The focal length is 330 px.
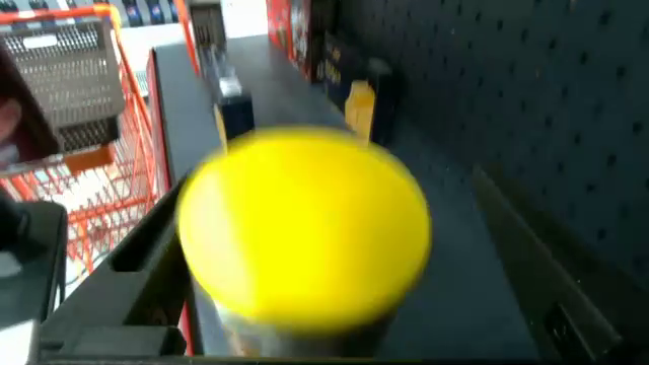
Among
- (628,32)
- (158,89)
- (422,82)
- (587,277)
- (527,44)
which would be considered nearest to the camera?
(587,277)

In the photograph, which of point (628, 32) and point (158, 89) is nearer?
point (628, 32)

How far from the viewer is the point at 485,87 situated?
0.973ft

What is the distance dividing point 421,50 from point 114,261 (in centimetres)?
36.2

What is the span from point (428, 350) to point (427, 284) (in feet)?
0.204

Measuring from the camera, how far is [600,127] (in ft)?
0.724

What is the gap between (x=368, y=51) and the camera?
46.7 centimetres

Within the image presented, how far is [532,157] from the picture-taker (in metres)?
0.269

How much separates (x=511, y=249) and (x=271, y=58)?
0.686 m

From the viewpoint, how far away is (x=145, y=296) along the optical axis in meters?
0.075

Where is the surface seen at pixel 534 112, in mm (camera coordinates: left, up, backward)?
(-165, 51, -258)

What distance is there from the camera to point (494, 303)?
0.315 meters

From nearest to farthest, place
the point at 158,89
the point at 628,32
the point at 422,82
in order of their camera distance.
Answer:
the point at 628,32 < the point at 422,82 < the point at 158,89

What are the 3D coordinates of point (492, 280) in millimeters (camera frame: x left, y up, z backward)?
(-169, -103, -330)

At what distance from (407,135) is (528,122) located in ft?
0.553

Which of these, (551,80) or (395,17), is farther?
(395,17)

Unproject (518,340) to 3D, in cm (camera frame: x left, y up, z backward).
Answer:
(-17.3, -14.4, -29.1)

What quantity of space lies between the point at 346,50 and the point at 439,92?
0.166 metres

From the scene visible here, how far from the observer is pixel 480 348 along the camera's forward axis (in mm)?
285

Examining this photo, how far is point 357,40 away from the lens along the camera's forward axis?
48.8 cm

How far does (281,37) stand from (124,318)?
68.1 cm

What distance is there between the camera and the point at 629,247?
0.735 feet
